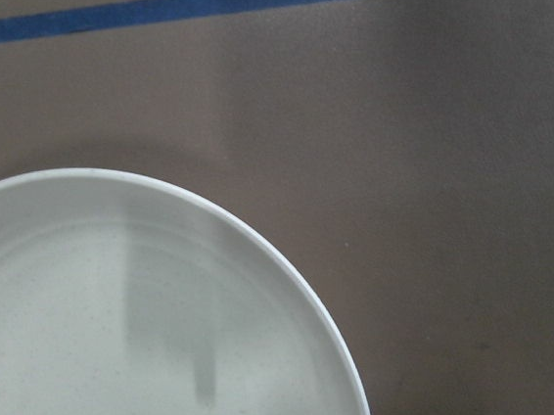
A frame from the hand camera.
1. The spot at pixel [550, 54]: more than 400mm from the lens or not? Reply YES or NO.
NO.
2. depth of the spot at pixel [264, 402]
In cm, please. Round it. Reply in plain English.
From where the picture was taken, the spot at pixel [264, 402] is about 17cm away.
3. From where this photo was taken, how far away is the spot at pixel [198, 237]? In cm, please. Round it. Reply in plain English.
The distance from the camera to the spot at pixel [198, 237] is 16cm.
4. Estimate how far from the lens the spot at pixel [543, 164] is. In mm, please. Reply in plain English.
The estimated depth of the spot at pixel [543, 164] from the camera is 159mm.
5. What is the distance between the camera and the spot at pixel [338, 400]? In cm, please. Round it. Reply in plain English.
The spot at pixel [338, 400] appears at a camera distance of 16cm.
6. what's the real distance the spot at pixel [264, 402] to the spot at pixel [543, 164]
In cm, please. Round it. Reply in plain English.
Between the spot at pixel [264, 402] and the spot at pixel [543, 164], the distance is 13cm.
